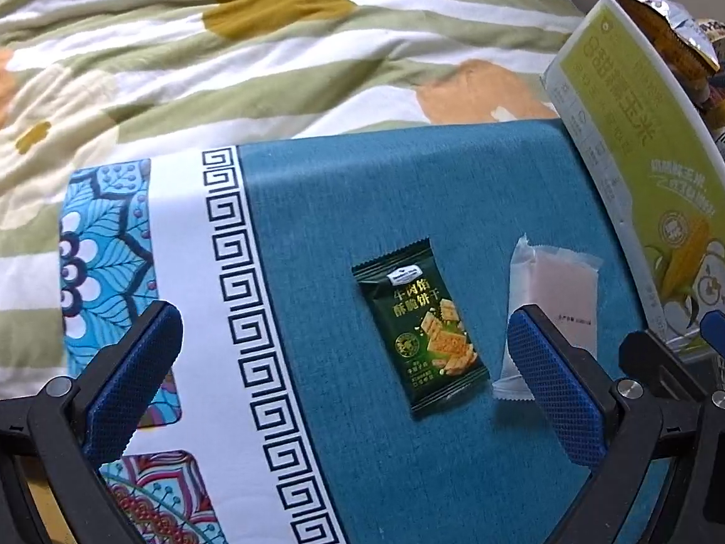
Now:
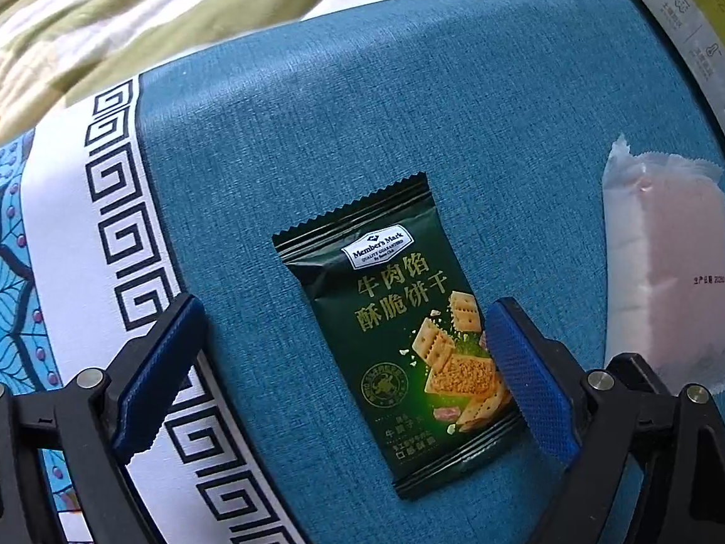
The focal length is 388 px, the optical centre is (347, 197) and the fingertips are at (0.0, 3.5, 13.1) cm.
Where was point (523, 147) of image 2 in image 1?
[465, 234]
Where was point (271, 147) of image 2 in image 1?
[326, 212]
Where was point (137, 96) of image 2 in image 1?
[237, 161]
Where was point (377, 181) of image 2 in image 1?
[382, 241]
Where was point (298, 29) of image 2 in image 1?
[343, 142]
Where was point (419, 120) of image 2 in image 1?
[408, 211]
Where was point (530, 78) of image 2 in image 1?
[478, 194]
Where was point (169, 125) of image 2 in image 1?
[266, 186]
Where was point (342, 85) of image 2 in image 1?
[368, 185]
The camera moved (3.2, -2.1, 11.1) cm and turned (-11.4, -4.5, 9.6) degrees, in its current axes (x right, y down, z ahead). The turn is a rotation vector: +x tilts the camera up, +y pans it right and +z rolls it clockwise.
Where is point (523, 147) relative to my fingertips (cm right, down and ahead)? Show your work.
In image 1: (465, 234)
Lens distortion: too large to triangulate
Estimated depth ≈ 14.4 cm
Right of the camera ≈ 7.1 cm
Down from the camera ≈ -2.0 cm
From the fingertips = (right, down, depth) − fingertips = (7.1, -2.0, 14.4) − (0.0, 3.5, 13.1) = (7.1, -5.5, 1.3) cm
Between the fingers? no
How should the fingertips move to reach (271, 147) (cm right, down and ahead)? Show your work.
In image 1: (326, 212)
Lens distortion: small
Without the rotation = (326, 212) rotated by (11.4, 4.5, -9.6) degrees = (353, 135)
Shift in x = 353 − 271 = 82 px
Pixels from centre = 353 − 347 = 6 px
Depth = (focal length × move right − pixels from centre × move ahead) / shift = (388 × 3.2 − 6 × 11.1) / 82 = (1241.6 − 66.6) / 82 = 1175 / 82 = 14.3 cm
Right of the camera = (x − centre x) × depth / focal length = (271 − 347) × 14.3 / 388 = -2.8 cm
Down from the camera = (y − centre y) × depth / focal length = (147 − 197) × 14.3 / 388 = -1.8 cm
From the fingertips = (right, down, depth) − fingertips = (-2.8, -1.8, 14.3) − (0.0, 3.5, 13.1) = (-2.8, -5.3, 1.2) cm
Between the fingers? no
